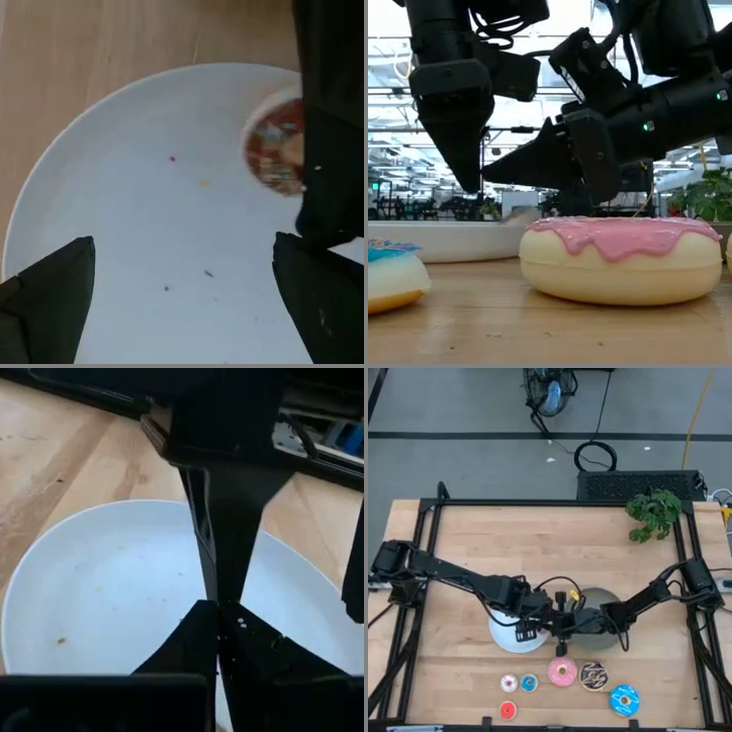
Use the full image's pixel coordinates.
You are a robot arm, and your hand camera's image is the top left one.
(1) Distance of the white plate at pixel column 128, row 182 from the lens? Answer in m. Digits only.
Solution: 0.154
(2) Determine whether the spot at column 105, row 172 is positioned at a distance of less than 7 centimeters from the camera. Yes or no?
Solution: no
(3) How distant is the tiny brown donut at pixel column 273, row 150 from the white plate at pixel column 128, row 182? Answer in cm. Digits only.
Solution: 6.7
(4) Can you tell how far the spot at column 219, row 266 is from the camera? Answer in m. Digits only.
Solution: 0.165
